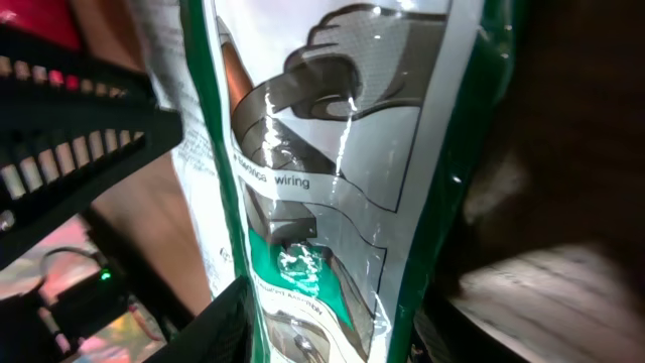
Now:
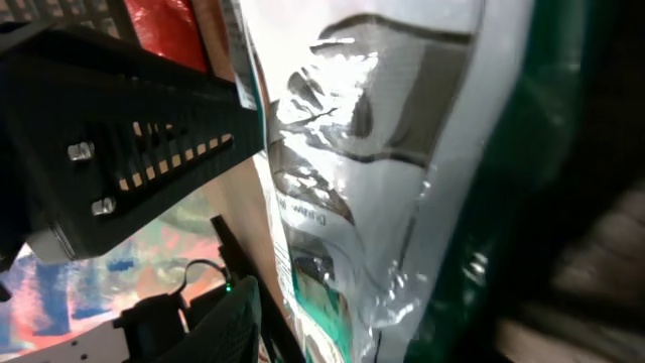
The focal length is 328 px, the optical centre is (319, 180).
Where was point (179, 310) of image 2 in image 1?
[42, 308]
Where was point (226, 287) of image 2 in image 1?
[102, 274]
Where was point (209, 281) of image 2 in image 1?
[78, 271]
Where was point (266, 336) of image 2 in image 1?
[159, 316]
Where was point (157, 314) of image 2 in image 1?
[10, 319]
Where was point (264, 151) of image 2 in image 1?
[182, 146]
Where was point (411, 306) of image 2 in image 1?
moved
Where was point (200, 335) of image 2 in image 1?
on the gripper
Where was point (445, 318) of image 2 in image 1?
on the gripper
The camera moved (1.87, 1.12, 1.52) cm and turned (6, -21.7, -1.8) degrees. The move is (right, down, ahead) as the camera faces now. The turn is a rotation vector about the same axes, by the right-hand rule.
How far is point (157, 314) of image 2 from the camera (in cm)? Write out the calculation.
Same point in image 1: (10, 319)
Lens distortion: small
Without the rotation = (10, 319) rotated by (-6, 21.7, 1.8) degrees = (178, 318)
Parallax in x = 178 - 157 = 21 px
Pixels from centre = 178 - 319 = -141 px
Depth = (focal length · move right - pixels from centre · move ahead) / parallax = (328 · 1.87 - (-141) · 1.52) / 21 = (613.36 - (-214.32)) / 21 = 827.68 / 21 = 39.4 cm
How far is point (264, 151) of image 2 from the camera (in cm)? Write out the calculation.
Same point in image 1: (182, 146)
Lens distortion: small
Without the rotation = (182, 146) rotated by (-6, 21.7, 1.8) degrees = (314, 180)
Parallax in x = 314 - 264 = 50 px
Pixels from centre = 314 - 319 = -5 px
Depth = (focal length · move right - pixels from centre · move ahead) / parallax = (328 · 1.87 - (-5) · 1.52) / 50 = (613.36 - (-7.6)) / 50 = 620.96 / 50 = 12.4 cm
